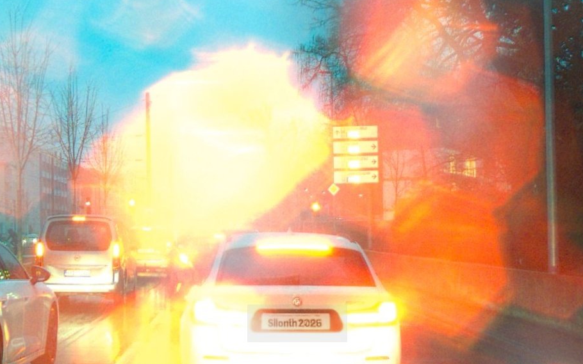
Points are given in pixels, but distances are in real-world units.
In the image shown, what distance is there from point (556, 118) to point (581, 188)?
7.08 ft

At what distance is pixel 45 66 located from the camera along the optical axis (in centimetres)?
2941

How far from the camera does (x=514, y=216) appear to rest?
23348mm

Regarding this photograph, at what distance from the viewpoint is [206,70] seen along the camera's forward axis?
134ft

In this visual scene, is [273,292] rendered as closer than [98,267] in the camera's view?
Yes

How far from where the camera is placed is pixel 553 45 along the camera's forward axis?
1770cm

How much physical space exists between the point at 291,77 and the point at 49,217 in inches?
857

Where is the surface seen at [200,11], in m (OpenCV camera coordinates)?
(-3.56, -6.32, 40.48)

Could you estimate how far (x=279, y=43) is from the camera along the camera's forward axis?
40.8 metres

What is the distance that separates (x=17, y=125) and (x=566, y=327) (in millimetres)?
18601

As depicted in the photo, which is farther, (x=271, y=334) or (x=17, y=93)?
(x=17, y=93)

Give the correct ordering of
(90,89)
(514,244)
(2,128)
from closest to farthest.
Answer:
(514,244) → (2,128) → (90,89)

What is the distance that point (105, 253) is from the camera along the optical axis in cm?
2031

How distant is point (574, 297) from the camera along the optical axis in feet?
47.4

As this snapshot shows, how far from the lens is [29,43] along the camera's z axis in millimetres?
29066

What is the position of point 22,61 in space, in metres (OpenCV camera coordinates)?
(-7.62, -3.26, 29.23)

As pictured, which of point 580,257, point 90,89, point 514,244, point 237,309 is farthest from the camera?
point 90,89

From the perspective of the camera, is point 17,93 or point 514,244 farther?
point 17,93

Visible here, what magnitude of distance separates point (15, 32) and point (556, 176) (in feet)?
56.3

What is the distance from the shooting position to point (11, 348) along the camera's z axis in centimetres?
768

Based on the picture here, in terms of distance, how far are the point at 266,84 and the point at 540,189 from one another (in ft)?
69.5

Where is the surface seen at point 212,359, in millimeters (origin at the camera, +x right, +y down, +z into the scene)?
(-601, 1283, 7765)

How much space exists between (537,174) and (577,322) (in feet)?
20.4
